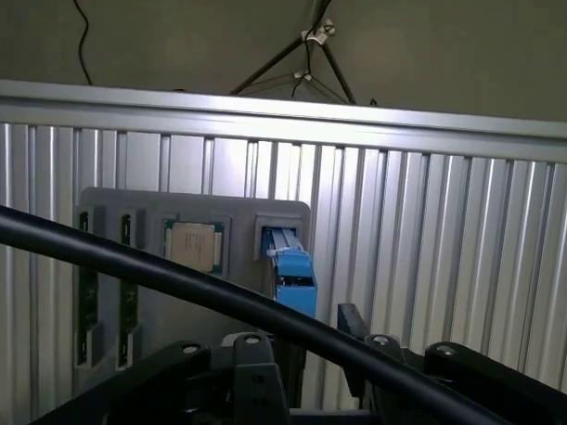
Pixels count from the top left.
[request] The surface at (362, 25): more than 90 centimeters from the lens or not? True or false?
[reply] True
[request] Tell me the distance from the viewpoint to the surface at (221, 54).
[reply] Around 115.1 centimeters
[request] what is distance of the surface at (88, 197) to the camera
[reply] Around 32.5 centimeters
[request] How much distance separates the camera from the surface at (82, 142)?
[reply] Around 32.6 centimeters
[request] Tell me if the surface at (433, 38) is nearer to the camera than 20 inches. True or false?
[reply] False
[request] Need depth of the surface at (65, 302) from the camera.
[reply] Around 33.9 centimeters
